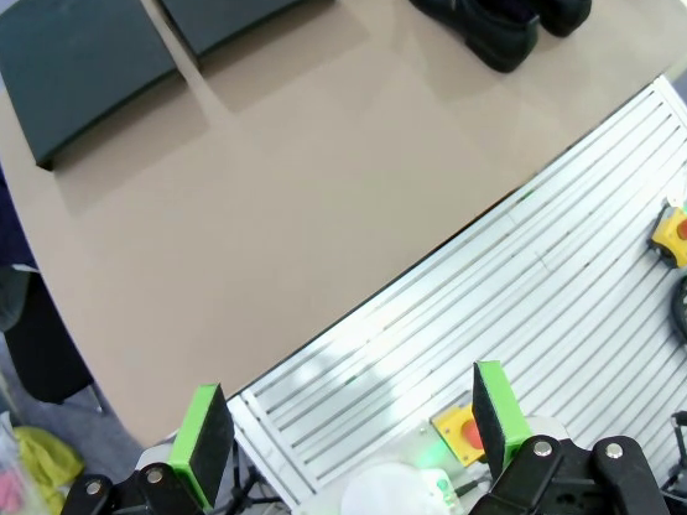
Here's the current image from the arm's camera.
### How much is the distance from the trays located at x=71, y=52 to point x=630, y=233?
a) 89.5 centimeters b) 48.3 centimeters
a

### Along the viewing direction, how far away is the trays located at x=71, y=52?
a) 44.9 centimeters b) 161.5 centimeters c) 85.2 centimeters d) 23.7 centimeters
a

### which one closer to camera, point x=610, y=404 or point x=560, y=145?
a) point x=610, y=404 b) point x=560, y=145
b

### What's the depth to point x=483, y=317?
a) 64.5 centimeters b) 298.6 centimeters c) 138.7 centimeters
a

